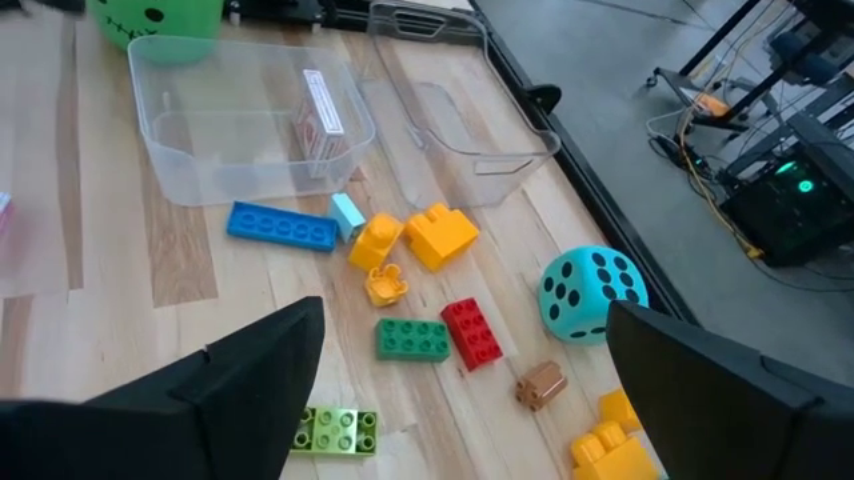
Operator: If a person has spotted the cyan die at <591, 278>, is looking rightward in the picture the right advice for finding the green brick at <410, 339>?
Robot: No
Operator: Would pushing the green brick at <410, 339> away from the cyan die at <591, 278> send it rightward in this image?
Robot: No
